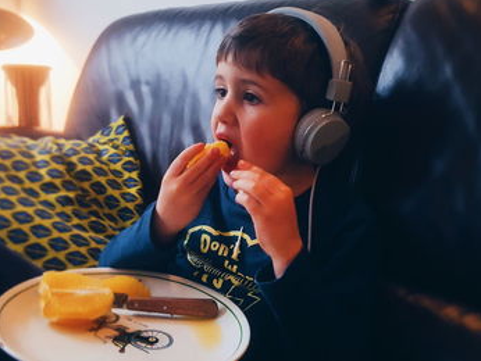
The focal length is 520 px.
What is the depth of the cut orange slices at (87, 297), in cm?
63.9
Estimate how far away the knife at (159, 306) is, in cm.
68.1
